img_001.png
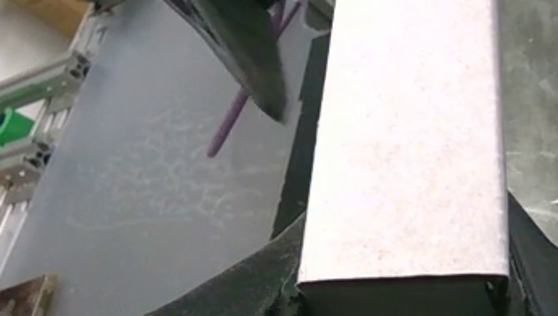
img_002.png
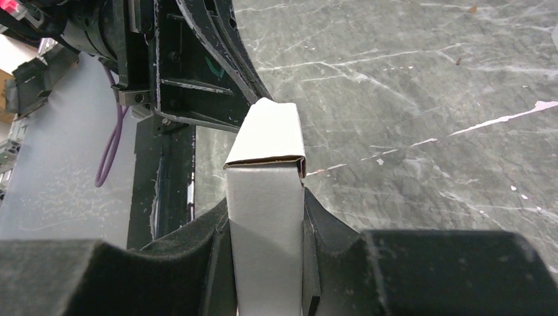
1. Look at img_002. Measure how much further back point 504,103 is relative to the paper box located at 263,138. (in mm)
Around 189mm
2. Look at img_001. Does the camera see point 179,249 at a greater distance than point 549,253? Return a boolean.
True
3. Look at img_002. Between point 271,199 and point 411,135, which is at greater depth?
Point 411,135
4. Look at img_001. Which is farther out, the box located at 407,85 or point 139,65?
Point 139,65
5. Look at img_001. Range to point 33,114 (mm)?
Around 962mm
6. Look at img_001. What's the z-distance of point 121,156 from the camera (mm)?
Around 753mm
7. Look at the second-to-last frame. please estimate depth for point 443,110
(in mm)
Around 96mm
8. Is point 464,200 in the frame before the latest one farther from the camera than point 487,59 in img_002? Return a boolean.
False
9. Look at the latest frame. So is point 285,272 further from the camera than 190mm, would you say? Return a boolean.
False
